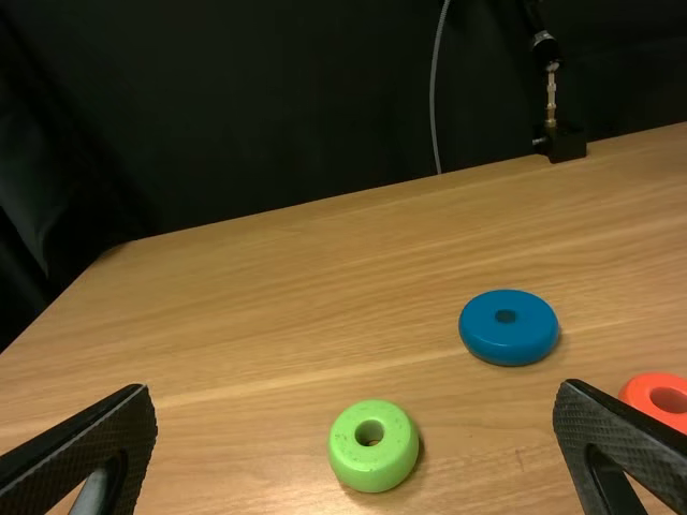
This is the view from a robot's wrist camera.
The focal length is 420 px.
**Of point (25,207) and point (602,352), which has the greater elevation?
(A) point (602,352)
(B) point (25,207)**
(B) point (25,207)

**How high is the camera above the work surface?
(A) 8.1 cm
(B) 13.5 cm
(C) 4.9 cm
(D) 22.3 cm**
(D) 22.3 cm

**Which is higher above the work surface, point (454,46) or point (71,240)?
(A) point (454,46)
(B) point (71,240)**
(A) point (454,46)

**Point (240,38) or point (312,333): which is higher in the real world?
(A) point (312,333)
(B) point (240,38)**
(B) point (240,38)

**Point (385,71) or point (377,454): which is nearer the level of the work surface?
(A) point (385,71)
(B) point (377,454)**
(B) point (377,454)

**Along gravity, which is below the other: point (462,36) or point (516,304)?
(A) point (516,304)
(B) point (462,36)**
(A) point (516,304)

